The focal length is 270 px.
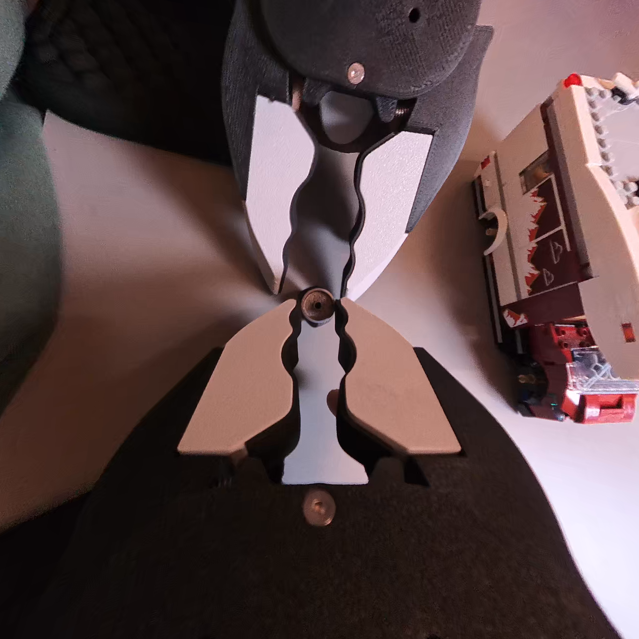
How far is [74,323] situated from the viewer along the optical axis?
0.149m

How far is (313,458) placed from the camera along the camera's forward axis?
15.4 cm

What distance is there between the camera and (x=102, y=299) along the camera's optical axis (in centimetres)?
15.4

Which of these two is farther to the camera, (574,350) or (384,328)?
(574,350)

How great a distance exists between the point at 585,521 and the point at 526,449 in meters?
0.056

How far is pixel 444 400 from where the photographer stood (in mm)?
75

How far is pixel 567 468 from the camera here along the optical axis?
0.176 metres

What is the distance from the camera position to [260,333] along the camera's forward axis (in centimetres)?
10.1

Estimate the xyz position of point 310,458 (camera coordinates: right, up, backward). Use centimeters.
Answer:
(-0.5, -8.0, -15.4)

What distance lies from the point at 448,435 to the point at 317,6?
5.40 inches

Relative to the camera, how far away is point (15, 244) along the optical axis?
0.447 ft

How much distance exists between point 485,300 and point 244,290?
0.169 metres

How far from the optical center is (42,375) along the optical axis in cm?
14.1

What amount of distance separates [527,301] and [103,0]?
0.328 m

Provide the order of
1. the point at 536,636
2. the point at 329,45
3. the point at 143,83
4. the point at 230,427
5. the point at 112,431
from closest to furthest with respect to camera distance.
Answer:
the point at 536,636 → the point at 230,427 → the point at 329,45 → the point at 112,431 → the point at 143,83

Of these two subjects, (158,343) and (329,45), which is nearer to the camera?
(329,45)

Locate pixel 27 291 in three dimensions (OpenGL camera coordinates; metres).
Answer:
(-0.152, 0.015, -0.140)

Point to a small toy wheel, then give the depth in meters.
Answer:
(316,306), 0.140 meters
